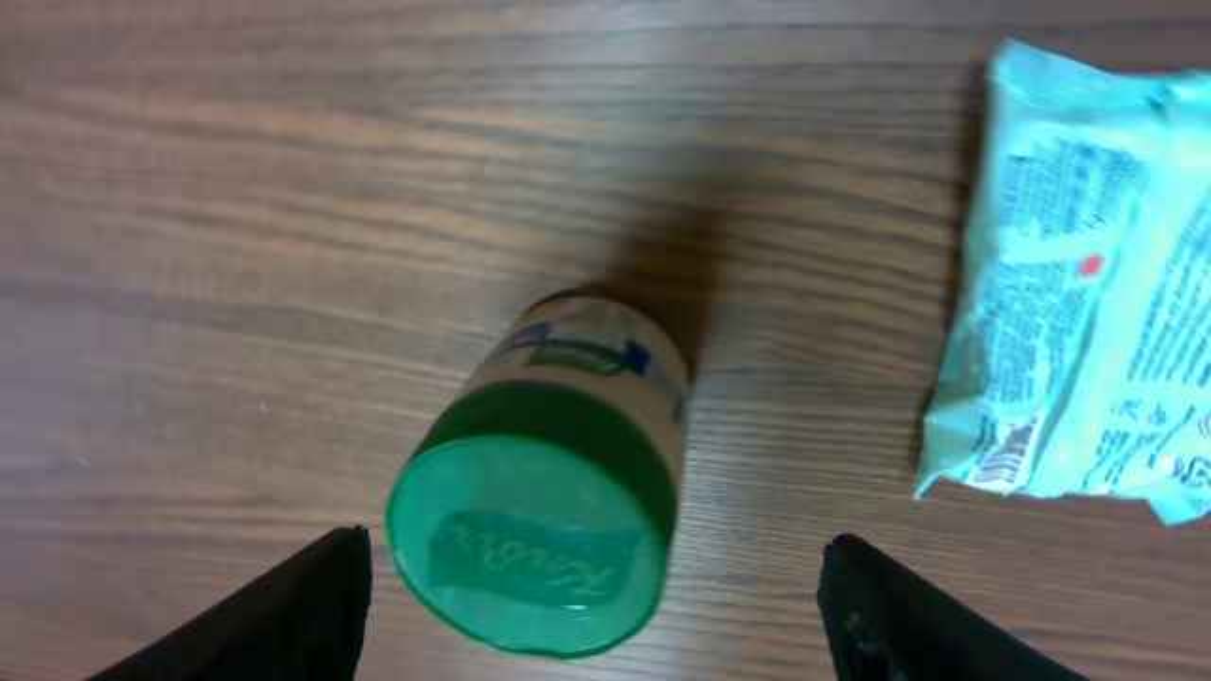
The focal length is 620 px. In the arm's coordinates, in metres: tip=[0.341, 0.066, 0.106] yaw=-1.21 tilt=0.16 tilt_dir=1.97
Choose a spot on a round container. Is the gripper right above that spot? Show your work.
Round container: pixel (532, 507)
Where the gripper would land: (645, 358)
Gap right in the image: about -0.020 m
Gap up in the image: about -0.016 m
Image right, in the arm's axes = (cos(yaw), sin(yaw)) = (cos(-1.21), sin(-1.21)) = (0.353, -0.936)
Image up, in the arm's axes = (-sin(yaw), cos(yaw)) = (0.936, 0.353)
Move = gap right * image right + gap up * image up = -0.020 * (0.353, -0.936) + (-0.016) * (0.936, 0.353) = (-0.022, 0.013) m
Goal = tip + move = (0.341, 0.066) + (-0.022, 0.013) = (0.319, 0.079) m
Length of the move = sqrt((-0.022)^2 + 0.013^2) = 0.026 m
Lined up (within 0.02 m)? 0.026 >= 0.02, so no
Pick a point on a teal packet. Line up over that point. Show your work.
Teal packet: pixel (1070, 407)
Where the gripper would land: (645, 358)
Gap right in the image: about 0.111 m
Gap up in the image: about -0.012 m
Image right, in the arm's axes = (cos(yaw), sin(yaw)) = (cos(-1.21), sin(-1.21)) = (0.353, -0.936)
Image up, in the arm's axes = (-sin(yaw), cos(yaw)) = (0.936, 0.353)
Move = gap right * image right + gap up * image up = 0.111 * (0.353, -0.936) + (-0.012) * (0.936, 0.353) = (0.028, -0.108) m
Goal = tip + move = (0.341, 0.066) + (0.028, -0.108) = (0.369, -0.042) m
Length of the move = sqrt(0.028^2 + (-0.108)^2) = 0.112 m
Lined up before the move (within 0.02 m)? 0.112 >= 0.02, so no
